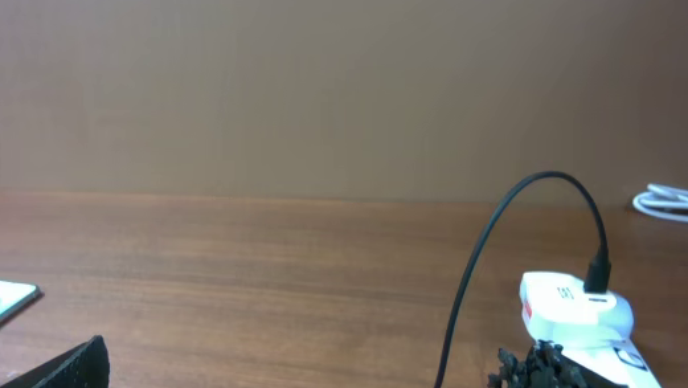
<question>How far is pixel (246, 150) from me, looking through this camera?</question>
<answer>About 24.4 inches.</answer>
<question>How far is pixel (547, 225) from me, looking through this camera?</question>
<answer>About 21.5 inches.</answer>
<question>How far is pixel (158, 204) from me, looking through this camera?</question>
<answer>About 24.8 inches.</answer>
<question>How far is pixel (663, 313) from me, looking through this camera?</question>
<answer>About 15.4 inches.</answer>
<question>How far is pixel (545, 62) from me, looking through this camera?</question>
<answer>About 20.9 inches.</answer>
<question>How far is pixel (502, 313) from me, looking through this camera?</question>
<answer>About 15.5 inches.</answer>
